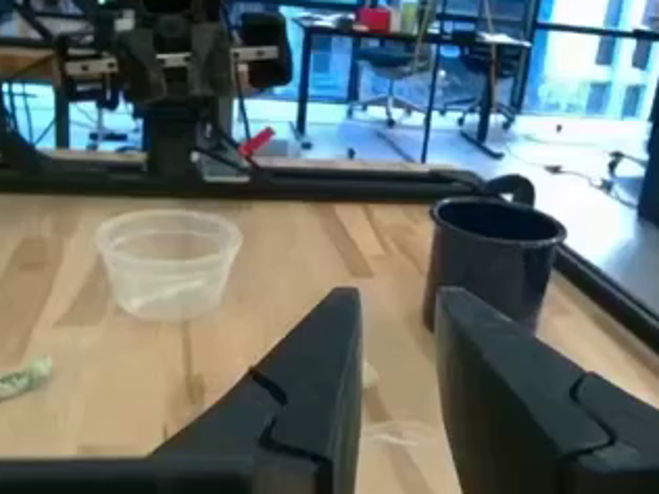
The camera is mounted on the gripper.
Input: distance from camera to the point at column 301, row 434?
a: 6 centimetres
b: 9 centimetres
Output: a: 6 centimetres
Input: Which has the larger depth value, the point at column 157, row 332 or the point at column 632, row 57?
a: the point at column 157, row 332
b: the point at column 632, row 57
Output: b: the point at column 632, row 57
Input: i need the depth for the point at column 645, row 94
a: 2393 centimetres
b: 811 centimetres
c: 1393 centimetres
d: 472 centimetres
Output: d: 472 centimetres
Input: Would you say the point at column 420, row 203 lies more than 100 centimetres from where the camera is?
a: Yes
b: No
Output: b: No
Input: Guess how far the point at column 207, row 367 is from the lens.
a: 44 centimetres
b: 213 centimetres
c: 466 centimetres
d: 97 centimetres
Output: a: 44 centimetres
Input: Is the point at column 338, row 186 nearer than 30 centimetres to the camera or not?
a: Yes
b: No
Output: b: No
